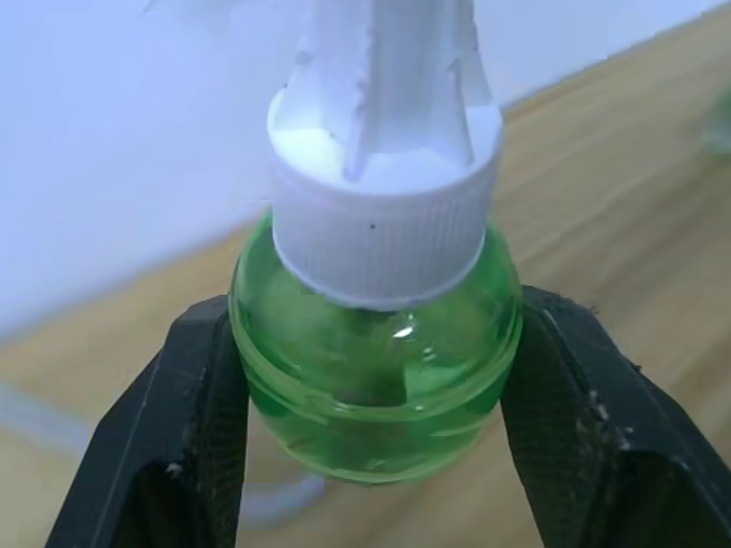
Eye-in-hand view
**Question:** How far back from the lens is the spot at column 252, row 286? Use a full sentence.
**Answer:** The spot at column 252, row 286 has a depth from the camera of 8 centimetres.

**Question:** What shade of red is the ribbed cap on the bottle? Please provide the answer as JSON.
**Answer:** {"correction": "The ribbed cap is not red; it is white."}

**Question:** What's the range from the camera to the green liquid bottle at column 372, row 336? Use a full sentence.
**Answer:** In this image, the depth of the green liquid bottle at column 372, row 336 is roughly 7 centimetres.

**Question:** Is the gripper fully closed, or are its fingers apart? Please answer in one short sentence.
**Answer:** The gripper is partly open, with its fingers apart around the bottle.

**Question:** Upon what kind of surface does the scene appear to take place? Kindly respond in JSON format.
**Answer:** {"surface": "light brown, wood-grained surface"}

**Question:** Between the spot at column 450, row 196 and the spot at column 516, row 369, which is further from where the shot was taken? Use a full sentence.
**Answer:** Ranking the spot at column 516, row 369 and the spot at column 450, row 196 by depth, the farther comes out as the spot at column 516, row 369.

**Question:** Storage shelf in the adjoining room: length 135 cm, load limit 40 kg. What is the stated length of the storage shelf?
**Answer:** 135 cm

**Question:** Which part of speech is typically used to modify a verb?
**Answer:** An adverb

